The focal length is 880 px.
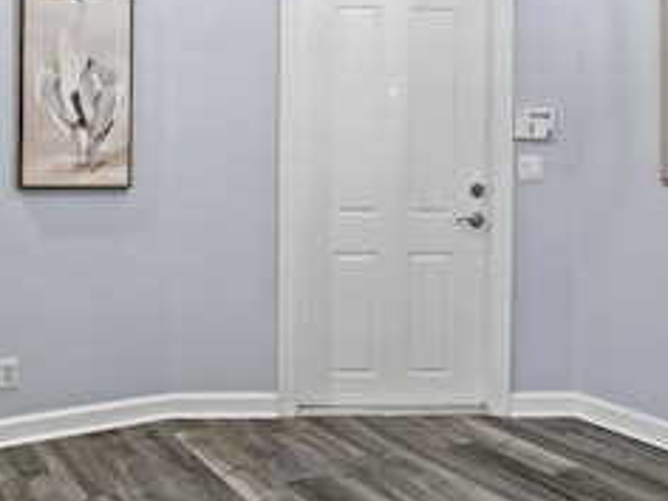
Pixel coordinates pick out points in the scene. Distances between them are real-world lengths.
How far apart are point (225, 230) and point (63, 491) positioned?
1240 mm

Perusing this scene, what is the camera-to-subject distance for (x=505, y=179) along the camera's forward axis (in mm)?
3690

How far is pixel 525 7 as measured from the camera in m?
3.65

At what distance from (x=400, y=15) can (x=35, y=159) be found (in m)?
1.62

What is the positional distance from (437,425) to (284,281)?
868 millimetres

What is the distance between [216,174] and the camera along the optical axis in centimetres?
375

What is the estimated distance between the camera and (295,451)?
3.37 metres

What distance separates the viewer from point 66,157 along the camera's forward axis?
353cm

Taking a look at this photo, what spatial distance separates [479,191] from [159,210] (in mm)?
1363

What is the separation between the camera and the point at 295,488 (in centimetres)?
300

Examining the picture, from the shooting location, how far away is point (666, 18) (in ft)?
10.6

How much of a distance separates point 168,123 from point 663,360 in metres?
2.21

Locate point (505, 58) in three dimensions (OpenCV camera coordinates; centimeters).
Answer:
(73, -82, 365)

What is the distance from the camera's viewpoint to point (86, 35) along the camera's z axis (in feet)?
11.5

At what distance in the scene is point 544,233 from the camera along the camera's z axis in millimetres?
3726

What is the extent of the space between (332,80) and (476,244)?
3.10 ft

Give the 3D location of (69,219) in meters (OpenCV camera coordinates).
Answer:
(-1.06, -0.14, 3.58)

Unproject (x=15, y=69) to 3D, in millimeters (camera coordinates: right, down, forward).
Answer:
(-1237, -714, 3427)
